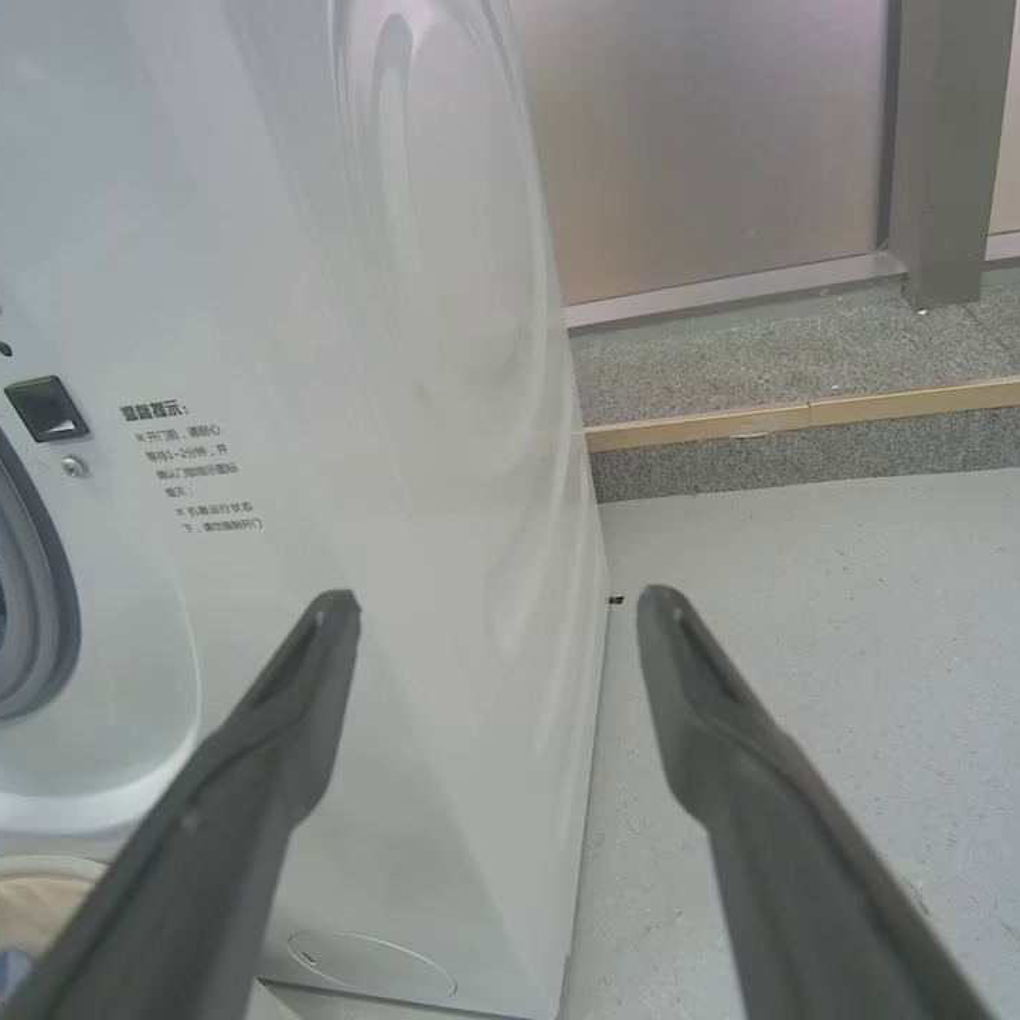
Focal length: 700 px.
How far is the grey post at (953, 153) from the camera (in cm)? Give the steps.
Actual size ≈ 13.0 cm
Opposite edges: (892, 151), (997, 155)
Size in the image = sqrt((997 - 892)^2 + (155 - 151)^2) = 105 px
Depth = focal length * actual size / size in the image = 700 * 13.0 / 105 = 86.7 cm
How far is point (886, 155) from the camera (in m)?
0.98
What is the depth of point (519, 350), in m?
0.46
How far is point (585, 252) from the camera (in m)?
1.11
